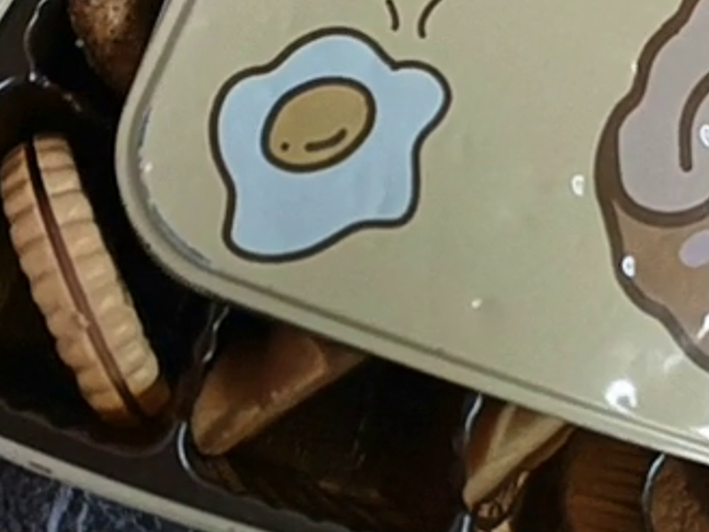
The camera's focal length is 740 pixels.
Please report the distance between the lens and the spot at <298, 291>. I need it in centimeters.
9.8 centimeters.
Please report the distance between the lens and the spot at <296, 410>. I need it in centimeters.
13.0 centimeters.
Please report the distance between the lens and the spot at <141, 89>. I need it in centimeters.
9.5 centimeters.
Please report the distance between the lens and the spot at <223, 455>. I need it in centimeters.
10.6 centimeters.
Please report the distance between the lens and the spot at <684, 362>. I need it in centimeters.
10.9 centimeters.
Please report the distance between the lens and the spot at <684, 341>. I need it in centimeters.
10.9 centimeters.
